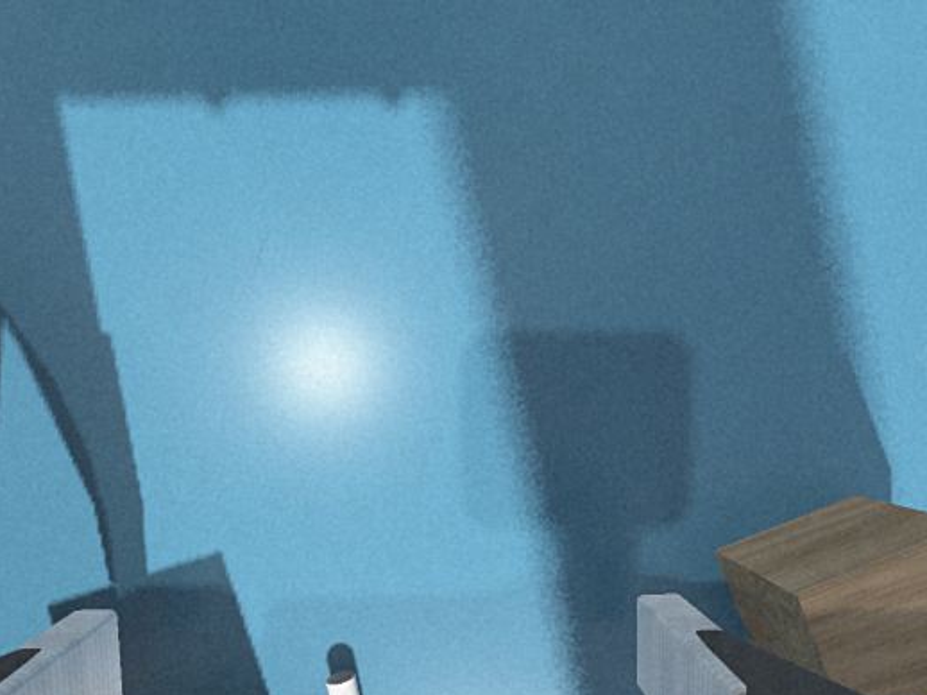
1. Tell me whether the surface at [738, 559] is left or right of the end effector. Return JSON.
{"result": "right"}
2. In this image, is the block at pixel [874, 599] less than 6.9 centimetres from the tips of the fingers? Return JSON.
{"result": false}
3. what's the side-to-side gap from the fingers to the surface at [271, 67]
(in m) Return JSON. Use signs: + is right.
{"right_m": -0.023}
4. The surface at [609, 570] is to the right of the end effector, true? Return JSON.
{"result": true}
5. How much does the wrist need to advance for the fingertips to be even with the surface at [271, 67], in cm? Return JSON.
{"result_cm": 1.9}
